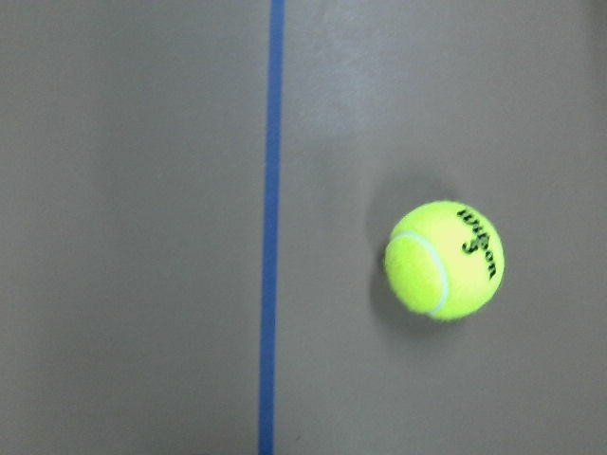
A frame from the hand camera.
The point at <86, 254>: less than 0.23 m from camera? (Y/N) Answer: N
depth of the point at <114, 341>
Answer in a sentence. Answer: The z-distance from the camera to the point at <114, 341> is 0.290 m.
From where this photo was taken, how far away is the point at <496, 285>? Answer in a sentence. Answer: From where the picture was taken, the point at <496, 285> is about 0.254 m away.
What's the straight distance from the point at <86, 254> over to the point at <288, 372>? Answer in a sentence. Answer: Between the point at <86, 254> and the point at <288, 372>, the distance is 0.157 m.
depth of the point at <288, 372>
Answer in a sentence. Answer: The distance from the camera to the point at <288, 372> comes out to 0.295 m.
Depth estimate for the point at <87, 250>, please. Answer in a sentence. Answer: The distance between the lens and the point at <87, 250> is 0.295 m.
